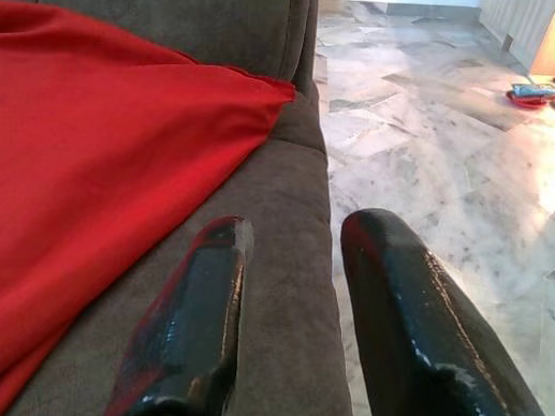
Question: Q: distance between point 79,18 and point 237,227? [millimetres]
Answer: Approx. 461 millimetres

Question: Check whether the distance from the camera to point 208,35 is below 900 millimetres. True or false?
Answer: True

Question: Does point 265,312 sit beyond the 500 millimetres mark from the camera? True or false?
Answer: False

